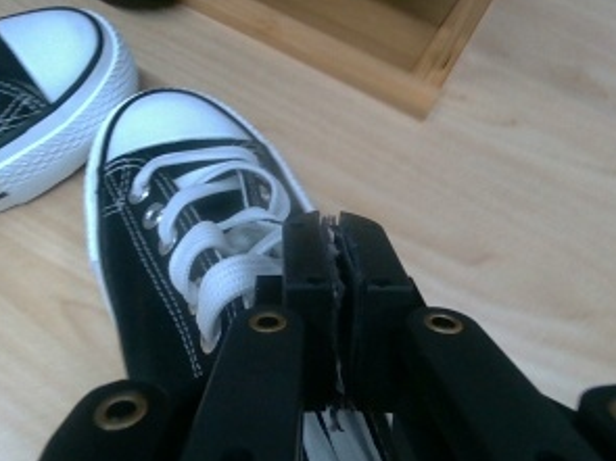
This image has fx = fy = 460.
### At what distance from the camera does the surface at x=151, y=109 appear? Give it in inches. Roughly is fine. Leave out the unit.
7

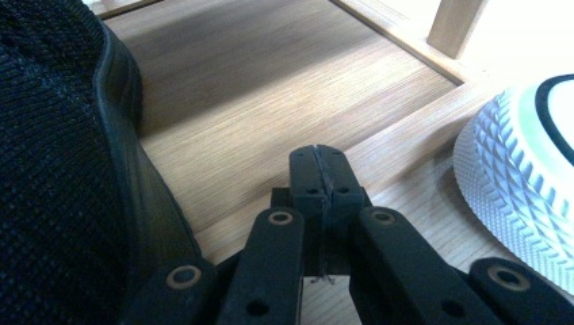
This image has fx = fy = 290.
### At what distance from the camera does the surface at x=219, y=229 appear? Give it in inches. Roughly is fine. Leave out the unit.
4

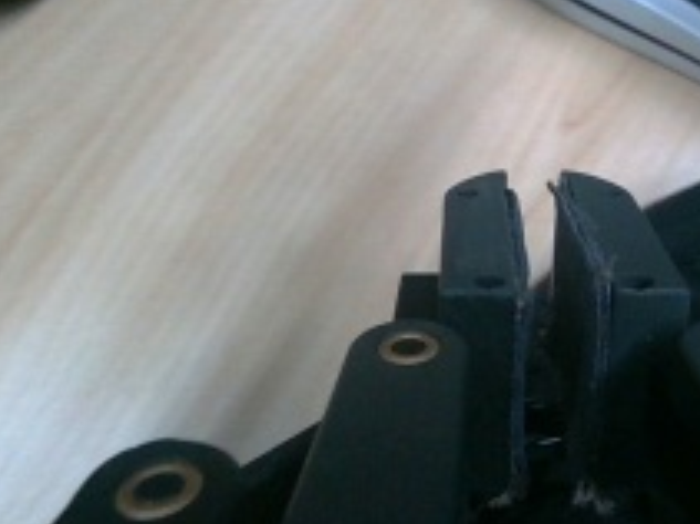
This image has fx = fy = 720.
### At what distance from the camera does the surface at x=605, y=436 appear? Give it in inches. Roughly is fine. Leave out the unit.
3

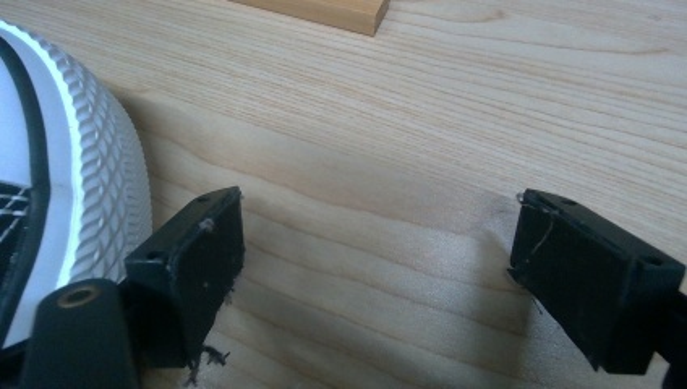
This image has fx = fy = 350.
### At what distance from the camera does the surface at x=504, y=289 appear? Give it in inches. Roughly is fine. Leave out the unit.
4

